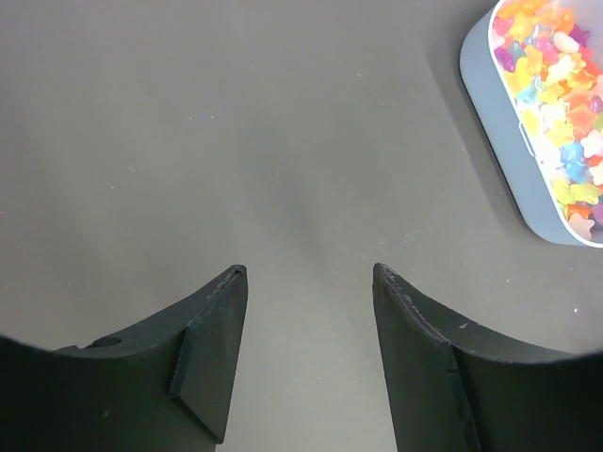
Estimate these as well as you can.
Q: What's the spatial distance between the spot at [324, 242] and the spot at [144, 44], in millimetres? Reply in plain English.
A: The vector from the spot at [324, 242] to the spot at [144, 44] has a length of 184 millimetres.
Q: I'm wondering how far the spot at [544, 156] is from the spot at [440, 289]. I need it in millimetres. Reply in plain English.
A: Straight-line distance, the spot at [440, 289] to the spot at [544, 156]: 132 millimetres.
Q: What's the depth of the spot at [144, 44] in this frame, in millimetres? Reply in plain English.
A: Measured from the camera, the spot at [144, 44] is 247 millimetres away.
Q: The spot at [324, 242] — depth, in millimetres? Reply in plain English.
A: The camera depth at the spot at [324, 242] is 265 millimetres.
